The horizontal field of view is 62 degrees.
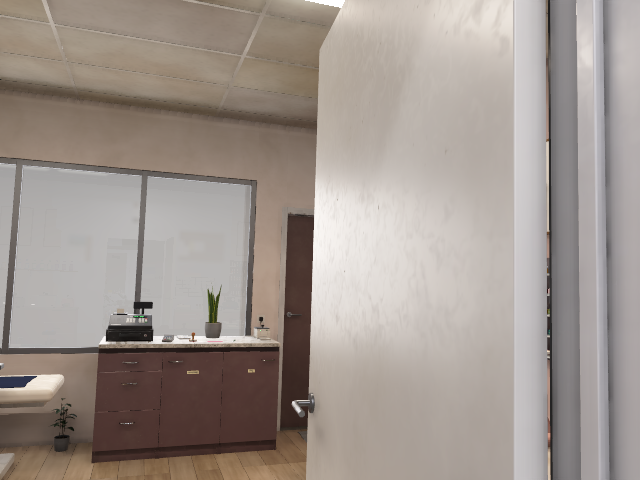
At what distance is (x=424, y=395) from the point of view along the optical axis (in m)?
0.718

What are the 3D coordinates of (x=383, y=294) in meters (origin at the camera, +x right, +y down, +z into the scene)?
(0.108, 0.093, 0.899)

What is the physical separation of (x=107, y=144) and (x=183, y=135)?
2.210 ft

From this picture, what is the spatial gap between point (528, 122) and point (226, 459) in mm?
4208

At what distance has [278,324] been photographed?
5101 millimetres

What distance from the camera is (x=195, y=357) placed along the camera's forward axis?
428.7cm

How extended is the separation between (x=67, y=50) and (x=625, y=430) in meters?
4.084

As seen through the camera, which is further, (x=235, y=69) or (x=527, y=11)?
(x=235, y=69)

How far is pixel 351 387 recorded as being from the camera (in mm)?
1057

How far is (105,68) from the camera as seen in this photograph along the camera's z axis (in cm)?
395.6

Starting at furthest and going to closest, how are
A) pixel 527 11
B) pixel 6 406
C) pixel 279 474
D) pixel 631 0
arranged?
pixel 279 474 > pixel 6 406 > pixel 527 11 > pixel 631 0

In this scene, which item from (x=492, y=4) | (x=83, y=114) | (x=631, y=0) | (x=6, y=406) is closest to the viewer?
(x=631, y=0)

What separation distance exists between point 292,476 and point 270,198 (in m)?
2.526

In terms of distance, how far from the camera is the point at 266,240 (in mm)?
5132

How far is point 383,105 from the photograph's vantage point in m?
0.947

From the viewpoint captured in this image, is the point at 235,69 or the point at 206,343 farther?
the point at 206,343

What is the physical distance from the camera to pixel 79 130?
4.659 metres

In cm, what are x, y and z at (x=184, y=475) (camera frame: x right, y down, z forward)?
(-98.2, 170.7, 382.1)

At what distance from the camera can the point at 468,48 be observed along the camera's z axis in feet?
2.108

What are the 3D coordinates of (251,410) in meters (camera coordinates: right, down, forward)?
(-0.572, 1.424, 4.402)

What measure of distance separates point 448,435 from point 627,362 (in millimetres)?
260

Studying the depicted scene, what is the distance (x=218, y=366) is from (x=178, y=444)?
0.671m

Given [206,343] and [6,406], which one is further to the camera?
[206,343]
